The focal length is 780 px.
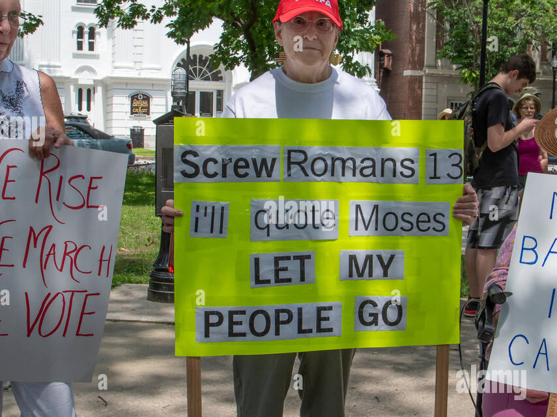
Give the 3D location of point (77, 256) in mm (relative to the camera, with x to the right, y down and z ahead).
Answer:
(-705, 170, 2753)

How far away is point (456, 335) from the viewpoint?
9.82ft

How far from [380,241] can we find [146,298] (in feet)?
15.9

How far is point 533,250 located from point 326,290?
760 mm

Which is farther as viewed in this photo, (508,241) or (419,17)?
(419,17)

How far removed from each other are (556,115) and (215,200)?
1.36m

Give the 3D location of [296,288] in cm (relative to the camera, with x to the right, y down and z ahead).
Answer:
(7, 30, 290)

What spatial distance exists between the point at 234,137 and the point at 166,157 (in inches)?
145

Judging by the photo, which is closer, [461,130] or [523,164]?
[461,130]

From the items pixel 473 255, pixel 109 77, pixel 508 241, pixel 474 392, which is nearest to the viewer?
pixel 508 241

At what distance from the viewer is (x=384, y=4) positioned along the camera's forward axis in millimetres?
42376

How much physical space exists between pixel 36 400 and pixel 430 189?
1.61 meters

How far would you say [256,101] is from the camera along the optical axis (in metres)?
2.98

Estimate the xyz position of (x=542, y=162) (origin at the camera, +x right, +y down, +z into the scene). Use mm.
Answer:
(2420, -423, 7114)

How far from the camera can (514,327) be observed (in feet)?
8.65

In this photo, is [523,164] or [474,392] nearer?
[474,392]

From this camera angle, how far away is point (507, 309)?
2.66 meters

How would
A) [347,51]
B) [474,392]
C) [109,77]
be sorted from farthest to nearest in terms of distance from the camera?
[109,77] > [347,51] > [474,392]

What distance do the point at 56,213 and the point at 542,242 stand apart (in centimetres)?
168

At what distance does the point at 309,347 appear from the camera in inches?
113

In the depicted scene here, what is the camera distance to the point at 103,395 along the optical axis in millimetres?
4791

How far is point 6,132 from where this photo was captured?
2.72 meters

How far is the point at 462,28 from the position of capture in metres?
34.6
